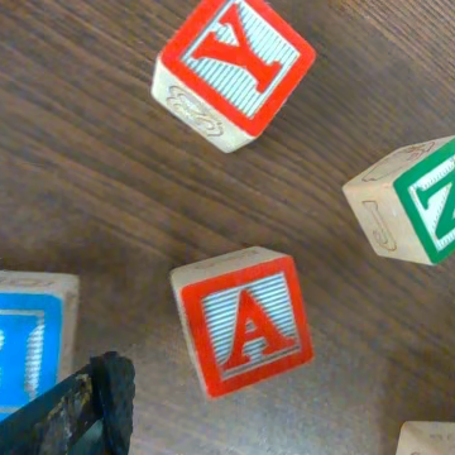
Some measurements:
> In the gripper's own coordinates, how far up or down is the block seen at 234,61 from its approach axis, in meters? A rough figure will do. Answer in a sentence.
In the end effector's frame, the vertical correction needed to align with the block seen at 234,61 is 0.06 meters up.
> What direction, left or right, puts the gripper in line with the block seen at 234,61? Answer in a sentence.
To bring the tool in line with the block seen at 234,61, nudge it left.
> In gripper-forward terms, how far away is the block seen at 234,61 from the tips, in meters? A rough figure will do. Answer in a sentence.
The fingertips would draw even with the block seen at 234,61 after a forward move of 0.04 meters.
